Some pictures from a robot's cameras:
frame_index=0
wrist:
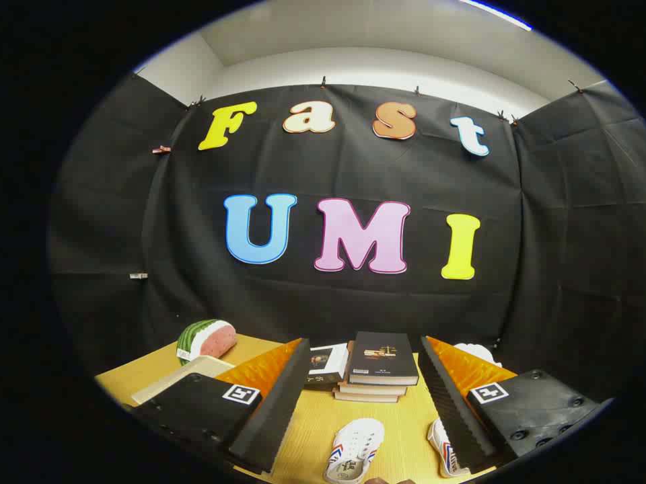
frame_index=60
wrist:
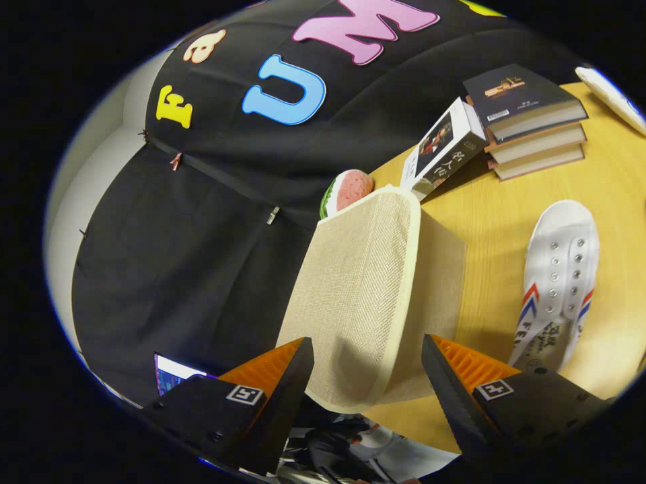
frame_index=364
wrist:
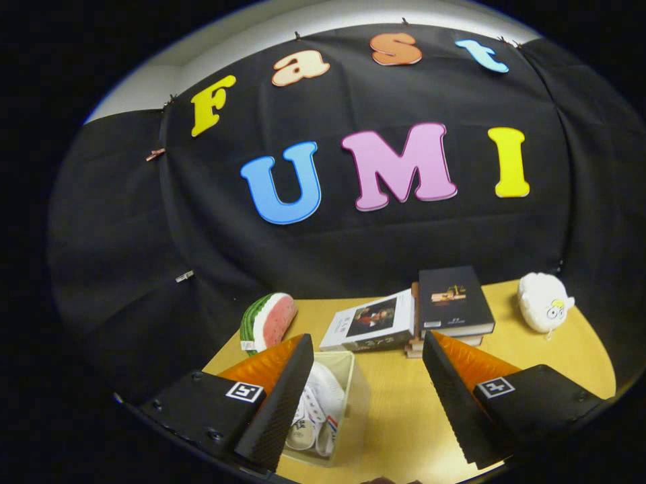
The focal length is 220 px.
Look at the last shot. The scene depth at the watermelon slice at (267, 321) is 61 centimetres.
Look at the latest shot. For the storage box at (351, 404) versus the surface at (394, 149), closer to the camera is the storage box at (351, 404).
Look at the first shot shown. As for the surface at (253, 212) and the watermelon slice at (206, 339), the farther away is the surface at (253, 212).
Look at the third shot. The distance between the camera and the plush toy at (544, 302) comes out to 31 centimetres.
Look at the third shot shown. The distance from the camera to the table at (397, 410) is 30 centimetres.
